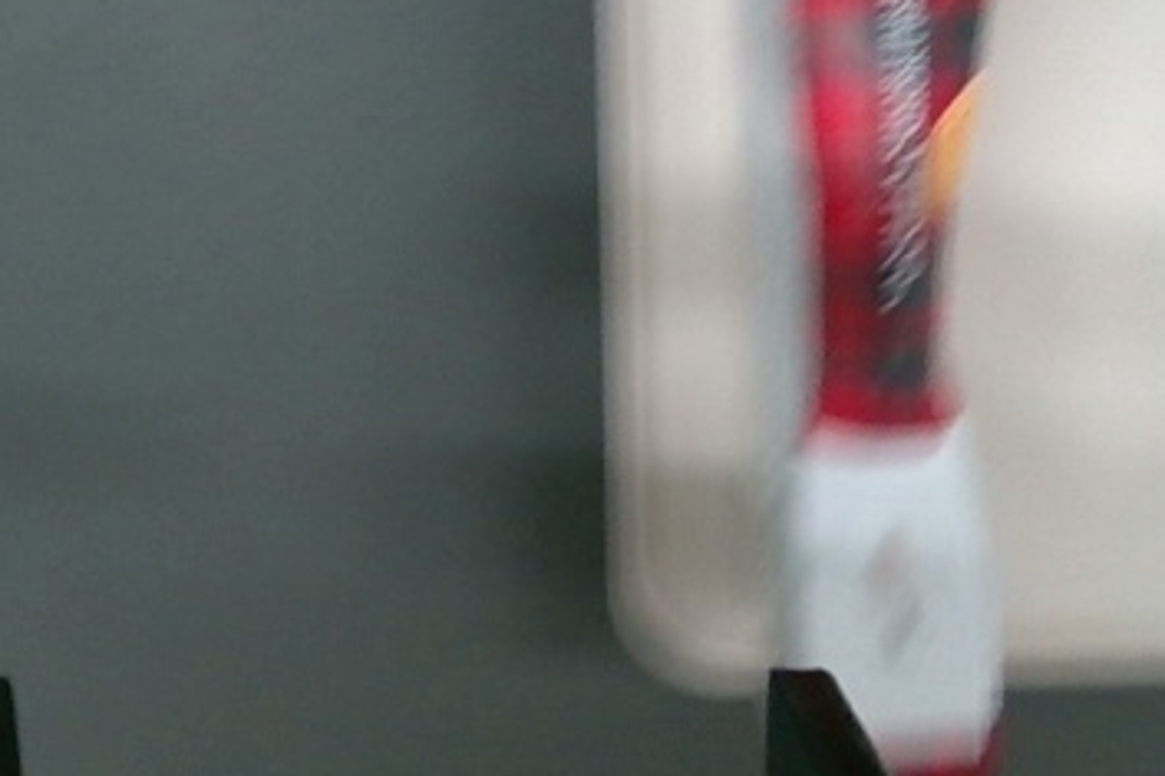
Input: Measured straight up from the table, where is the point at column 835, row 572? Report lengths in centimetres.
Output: 9.0
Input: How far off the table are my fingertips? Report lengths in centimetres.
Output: 19.8
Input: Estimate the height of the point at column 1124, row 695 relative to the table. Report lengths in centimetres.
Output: 0.0
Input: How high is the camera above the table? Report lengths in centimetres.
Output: 34.6
